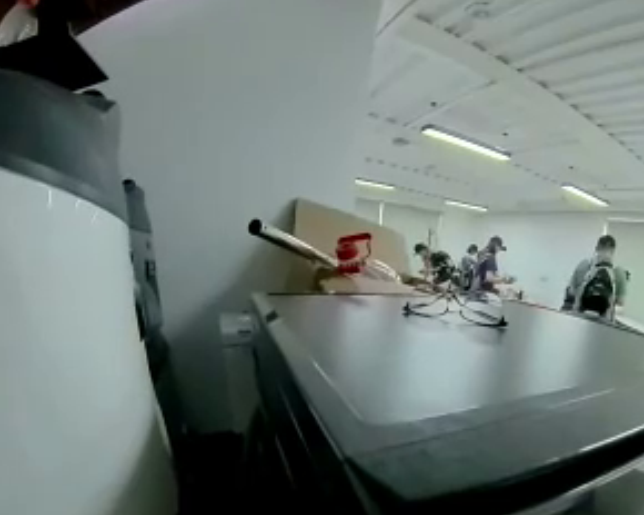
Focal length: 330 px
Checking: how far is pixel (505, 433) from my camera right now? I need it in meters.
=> 0.114 meters
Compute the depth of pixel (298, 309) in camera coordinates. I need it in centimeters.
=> 42.0 centimeters
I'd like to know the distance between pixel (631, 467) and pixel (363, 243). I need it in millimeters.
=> 973 millimeters
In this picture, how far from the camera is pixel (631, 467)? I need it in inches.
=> 3.6 inches
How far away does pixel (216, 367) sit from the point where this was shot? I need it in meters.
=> 1.467 meters
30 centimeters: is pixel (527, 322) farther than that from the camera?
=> Yes
